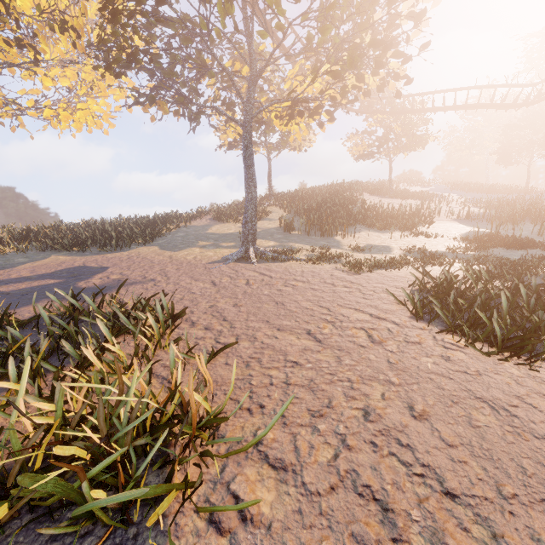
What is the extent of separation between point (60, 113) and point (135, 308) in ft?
63.0

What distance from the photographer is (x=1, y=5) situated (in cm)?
1172

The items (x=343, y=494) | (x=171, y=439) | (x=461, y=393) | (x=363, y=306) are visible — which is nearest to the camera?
(x=343, y=494)

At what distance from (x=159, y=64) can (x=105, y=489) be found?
14.3m

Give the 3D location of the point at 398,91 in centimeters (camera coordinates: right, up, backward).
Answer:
(677, 969, -1459)

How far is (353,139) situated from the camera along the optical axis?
31844 millimetres

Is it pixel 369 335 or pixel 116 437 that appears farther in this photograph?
pixel 369 335

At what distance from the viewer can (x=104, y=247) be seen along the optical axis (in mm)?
14500

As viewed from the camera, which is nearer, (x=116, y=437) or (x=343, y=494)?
(x=116, y=437)

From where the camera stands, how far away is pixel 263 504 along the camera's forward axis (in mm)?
2639

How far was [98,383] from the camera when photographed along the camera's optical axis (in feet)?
11.0

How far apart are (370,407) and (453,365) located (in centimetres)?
209

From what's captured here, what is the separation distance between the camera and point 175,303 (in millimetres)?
7898

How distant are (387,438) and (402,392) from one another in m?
0.97

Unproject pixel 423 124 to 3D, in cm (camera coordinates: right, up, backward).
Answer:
(1650, 1613, -2975)

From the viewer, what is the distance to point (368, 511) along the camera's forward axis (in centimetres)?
263

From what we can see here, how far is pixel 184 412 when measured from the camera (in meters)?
3.13

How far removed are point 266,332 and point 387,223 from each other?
17.5 meters

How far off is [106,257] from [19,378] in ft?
36.8

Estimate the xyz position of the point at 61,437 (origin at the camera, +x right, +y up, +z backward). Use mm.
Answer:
(-2453, -1918, -3172)

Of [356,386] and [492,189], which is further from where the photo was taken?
[492,189]

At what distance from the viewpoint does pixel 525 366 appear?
4.80 metres

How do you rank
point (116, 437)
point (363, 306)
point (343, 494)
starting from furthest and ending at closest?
point (363, 306), point (343, 494), point (116, 437)
